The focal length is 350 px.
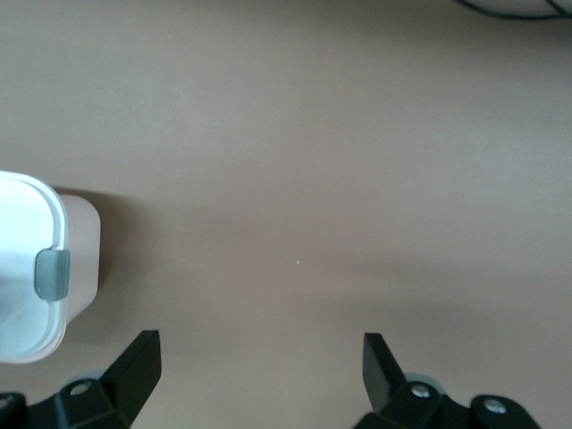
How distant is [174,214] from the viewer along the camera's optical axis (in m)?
0.57

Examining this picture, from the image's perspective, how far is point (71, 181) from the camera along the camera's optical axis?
1.837ft

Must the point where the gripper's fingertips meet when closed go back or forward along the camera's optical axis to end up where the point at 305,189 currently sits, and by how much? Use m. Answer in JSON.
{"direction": "forward", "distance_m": 0.401}

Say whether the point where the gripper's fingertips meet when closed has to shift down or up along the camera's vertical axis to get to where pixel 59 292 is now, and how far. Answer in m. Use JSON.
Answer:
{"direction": "down", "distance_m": 0.038}

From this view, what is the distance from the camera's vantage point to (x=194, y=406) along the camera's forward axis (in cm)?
62.0

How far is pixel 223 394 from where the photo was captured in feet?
2.02

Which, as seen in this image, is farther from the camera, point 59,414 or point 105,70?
point 105,70

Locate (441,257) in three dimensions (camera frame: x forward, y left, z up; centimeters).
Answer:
(58.2, -26.0, -7.1)

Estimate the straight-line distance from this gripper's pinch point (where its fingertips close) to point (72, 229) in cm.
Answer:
39.8

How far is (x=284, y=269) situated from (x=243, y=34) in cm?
37.9

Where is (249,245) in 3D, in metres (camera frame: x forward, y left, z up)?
(0.578, 0.064, -0.049)

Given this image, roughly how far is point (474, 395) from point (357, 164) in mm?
467

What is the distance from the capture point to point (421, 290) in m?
0.59

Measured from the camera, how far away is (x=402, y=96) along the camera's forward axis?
545 mm

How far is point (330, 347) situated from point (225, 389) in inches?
7.97

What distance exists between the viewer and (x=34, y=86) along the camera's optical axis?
0.54 meters

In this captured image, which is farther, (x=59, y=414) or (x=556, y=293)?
(x=556, y=293)

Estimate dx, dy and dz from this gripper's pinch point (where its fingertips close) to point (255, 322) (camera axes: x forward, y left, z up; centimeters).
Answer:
(43.3, 4.7, -12.4)

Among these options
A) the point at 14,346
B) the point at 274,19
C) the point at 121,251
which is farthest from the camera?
the point at 121,251

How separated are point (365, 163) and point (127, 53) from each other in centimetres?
41.0

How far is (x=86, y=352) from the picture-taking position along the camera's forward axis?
23.81 inches

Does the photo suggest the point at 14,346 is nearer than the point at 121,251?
Yes

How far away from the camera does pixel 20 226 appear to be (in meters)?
0.42

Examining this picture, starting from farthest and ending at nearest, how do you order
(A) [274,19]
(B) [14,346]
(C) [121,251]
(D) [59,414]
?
(C) [121,251] → (A) [274,19] → (B) [14,346] → (D) [59,414]

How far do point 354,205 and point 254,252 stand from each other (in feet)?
0.60

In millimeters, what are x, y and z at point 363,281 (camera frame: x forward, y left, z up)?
(587, -127, -111)

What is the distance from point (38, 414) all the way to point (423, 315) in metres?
0.59
